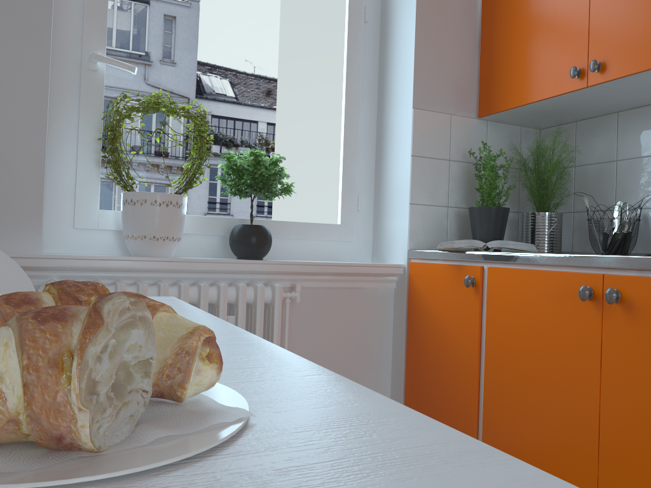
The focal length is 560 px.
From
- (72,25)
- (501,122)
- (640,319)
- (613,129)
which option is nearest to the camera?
(640,319)

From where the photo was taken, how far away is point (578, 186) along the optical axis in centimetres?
227

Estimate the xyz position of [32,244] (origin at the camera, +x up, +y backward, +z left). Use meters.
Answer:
(-0.02, -1.71, 0.84)

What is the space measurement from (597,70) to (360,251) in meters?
1.10

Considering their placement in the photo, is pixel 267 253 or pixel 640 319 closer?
pixel 640 319

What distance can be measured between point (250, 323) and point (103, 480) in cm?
177

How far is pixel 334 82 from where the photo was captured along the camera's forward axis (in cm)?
233

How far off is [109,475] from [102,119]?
5.95 feet

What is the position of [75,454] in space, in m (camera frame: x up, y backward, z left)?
(-0.08, -0.20, 0.08)

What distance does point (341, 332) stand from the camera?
7.06 feet

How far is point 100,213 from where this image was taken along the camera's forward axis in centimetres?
194

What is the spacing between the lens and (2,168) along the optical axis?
168cm

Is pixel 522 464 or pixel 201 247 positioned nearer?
pixel 522 464

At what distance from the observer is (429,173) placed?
7.28 feet

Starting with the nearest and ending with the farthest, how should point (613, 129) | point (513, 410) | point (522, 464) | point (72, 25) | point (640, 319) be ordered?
1. point (522, 464)
2. point (640, 319)
3. point (513, 410)
4. point (72, 25)
5. point (613, 129)

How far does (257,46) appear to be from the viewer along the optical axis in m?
2.19

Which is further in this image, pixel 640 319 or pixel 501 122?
pixel 501 122

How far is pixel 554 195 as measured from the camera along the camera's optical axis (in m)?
2.23

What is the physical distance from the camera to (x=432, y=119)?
87.5 inches

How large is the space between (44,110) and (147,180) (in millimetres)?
418

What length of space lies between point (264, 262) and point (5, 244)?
0.80 meters

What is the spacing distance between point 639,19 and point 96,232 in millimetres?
1858

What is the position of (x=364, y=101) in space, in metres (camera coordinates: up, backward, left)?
(0.58, -2.41, -0.24)
